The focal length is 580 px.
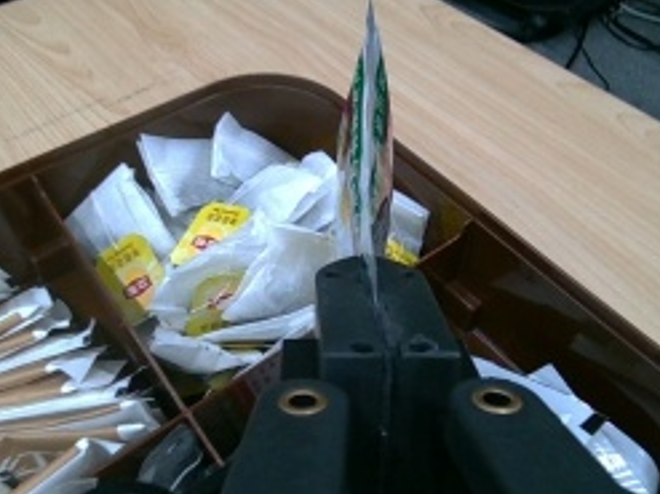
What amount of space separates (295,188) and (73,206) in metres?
0.10

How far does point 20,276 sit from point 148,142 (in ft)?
0.27

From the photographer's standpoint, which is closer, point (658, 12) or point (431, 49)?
point (431, 49)

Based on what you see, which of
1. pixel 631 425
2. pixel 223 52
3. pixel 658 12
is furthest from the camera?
pixel 658 12

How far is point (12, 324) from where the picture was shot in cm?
21.2

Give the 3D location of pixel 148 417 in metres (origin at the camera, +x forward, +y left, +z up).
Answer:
(0.173, 0.055, -0.052)

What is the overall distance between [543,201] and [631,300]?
0.07 meters

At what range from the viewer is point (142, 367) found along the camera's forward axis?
0.20m

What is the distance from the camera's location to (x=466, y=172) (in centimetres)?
32.4

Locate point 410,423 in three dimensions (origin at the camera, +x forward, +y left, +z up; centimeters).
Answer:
(8.0, -1.1, -2.4)

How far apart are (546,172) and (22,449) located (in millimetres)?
282

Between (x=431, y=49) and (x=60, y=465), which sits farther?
(x=431, y=49)

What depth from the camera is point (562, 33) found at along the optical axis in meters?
1.57

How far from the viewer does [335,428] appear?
6.5 cm

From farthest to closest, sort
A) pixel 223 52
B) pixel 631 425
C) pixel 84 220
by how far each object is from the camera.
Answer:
1. pixel 223 52
2. pixel 84 220
3. pixel 631 425

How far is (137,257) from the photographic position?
0.752 feet

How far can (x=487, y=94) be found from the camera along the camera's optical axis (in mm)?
368

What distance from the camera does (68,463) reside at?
0.16 m

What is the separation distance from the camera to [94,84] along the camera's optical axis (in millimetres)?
366

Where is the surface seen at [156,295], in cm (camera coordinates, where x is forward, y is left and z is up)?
(20.3, 6.1, -1.7)

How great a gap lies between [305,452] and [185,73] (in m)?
0.35

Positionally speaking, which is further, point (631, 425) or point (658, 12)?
point (658, 12)

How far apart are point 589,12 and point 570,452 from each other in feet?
5.77
